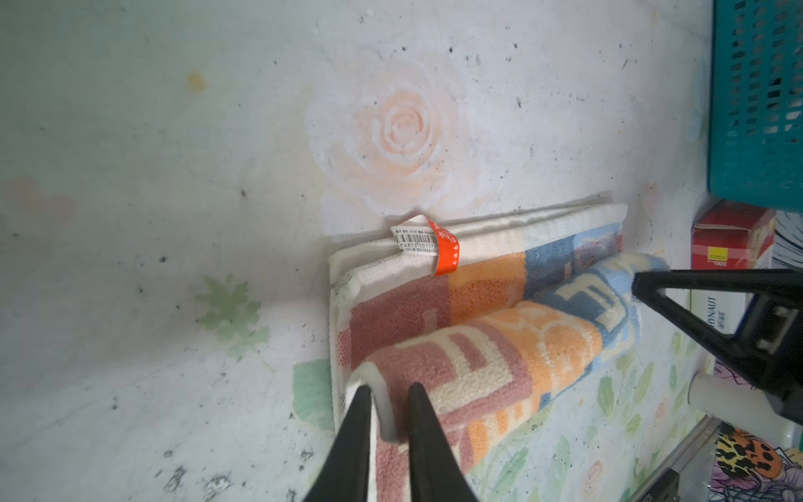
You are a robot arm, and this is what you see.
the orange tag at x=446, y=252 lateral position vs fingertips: right by 1.2 in
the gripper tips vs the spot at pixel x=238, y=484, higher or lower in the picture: higher
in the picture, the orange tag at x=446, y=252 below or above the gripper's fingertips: above
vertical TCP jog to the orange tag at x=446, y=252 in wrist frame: up by 0.8 in
